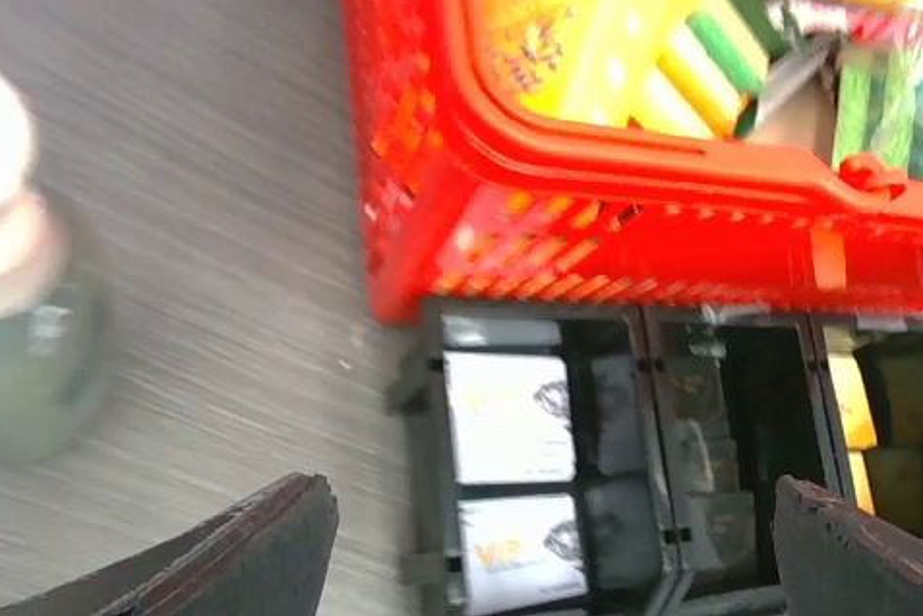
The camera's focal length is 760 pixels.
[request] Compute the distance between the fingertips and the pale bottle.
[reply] The gap from the gripper tips to the pale bottle is around 0.175 m.
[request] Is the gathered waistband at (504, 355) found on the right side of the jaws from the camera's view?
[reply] I don't see the gathered waistband anywhere in the frame.
